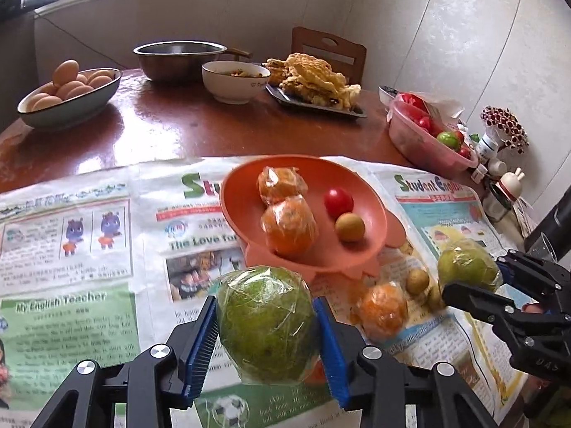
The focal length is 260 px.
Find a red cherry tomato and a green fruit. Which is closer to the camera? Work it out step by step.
Red cherry tomato: pixel (337, 201), depth ~ 22.6 cm
Green fruit: pixel (268, 334), depth ~ 9.1 cm
Compare the depths: 9.1 < 22.6
Closer to the camera: green fruit
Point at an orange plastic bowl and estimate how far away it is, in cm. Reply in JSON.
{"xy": [243, 206], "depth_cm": 21.1}
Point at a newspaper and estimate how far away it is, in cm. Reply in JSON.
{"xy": [62, 272], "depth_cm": 14.9}
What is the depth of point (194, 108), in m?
0.342
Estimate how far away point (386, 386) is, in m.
0.060
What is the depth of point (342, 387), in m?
0.069
